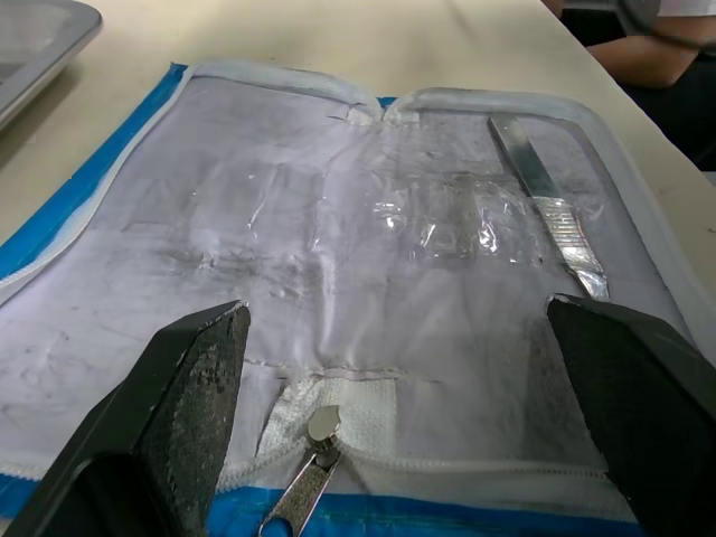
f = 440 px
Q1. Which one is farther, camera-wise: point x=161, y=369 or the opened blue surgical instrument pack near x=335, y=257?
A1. the opened blue surgical instrument pack near x=335, y=257

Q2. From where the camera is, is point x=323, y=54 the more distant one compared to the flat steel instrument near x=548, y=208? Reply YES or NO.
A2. YES

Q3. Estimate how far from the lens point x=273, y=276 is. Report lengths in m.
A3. Its depth is about 0.12m.

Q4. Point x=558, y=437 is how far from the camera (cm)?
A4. Maybe 9cm.

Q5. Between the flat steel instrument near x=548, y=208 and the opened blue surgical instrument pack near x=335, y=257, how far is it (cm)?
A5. They're about 7cm apart.

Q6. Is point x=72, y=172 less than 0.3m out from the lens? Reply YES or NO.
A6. YES

